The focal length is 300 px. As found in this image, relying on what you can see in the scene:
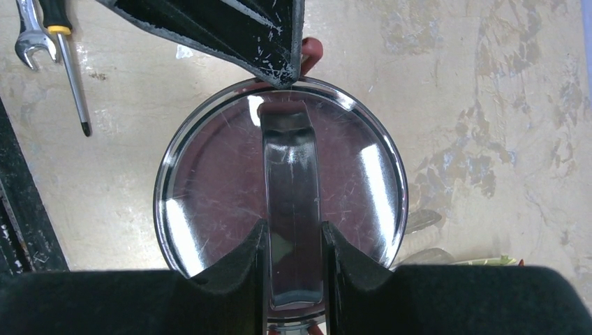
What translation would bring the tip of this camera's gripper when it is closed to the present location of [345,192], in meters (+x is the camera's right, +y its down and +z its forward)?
(0.027, -0.014, 0.027)

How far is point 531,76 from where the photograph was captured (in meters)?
0.40

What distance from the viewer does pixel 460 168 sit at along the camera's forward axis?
399 mm

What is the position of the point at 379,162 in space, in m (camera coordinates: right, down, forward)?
(0.045, -0.005, 0.175)

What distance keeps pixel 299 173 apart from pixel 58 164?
30.6 centimetres

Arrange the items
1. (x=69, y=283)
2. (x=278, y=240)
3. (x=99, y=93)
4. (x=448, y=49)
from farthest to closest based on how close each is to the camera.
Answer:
(x=448, y=49) → (x=99, y=93) → (x=278, y=240) → (x=69, y=283)

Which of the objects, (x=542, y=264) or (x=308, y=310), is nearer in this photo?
(x=308, y=310)

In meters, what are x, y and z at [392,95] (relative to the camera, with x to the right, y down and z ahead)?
(0.111, -0.092, 0.369)

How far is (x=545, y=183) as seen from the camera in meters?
0.43

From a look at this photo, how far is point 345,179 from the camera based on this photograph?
0.572 ft

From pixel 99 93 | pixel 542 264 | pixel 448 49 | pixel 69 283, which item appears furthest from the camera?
pixel 542 264

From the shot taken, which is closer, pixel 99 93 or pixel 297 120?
pixel 297 120

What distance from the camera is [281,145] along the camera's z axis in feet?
0.44

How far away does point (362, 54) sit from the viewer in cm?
35.6

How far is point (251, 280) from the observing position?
0.08 m

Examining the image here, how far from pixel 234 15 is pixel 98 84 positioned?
275mm

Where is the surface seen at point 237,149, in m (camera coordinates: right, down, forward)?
(-0.036, -0.012, 0.168)

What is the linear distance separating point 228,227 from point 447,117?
0.33 metres

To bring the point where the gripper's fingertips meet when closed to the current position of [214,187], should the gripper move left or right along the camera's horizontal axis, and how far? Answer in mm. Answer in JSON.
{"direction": "left", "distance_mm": 47}

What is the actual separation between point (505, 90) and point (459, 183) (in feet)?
0.45

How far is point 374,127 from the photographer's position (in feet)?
0.56

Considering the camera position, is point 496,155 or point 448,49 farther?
point 496,155

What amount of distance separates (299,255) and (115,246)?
284 millimetres

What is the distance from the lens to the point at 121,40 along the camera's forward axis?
1.008 ft

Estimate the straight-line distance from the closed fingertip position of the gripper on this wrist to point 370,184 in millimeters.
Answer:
53

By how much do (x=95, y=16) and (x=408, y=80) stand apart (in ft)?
1.14

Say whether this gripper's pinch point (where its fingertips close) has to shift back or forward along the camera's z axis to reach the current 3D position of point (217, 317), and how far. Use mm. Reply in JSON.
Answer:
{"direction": "back", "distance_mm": 96}
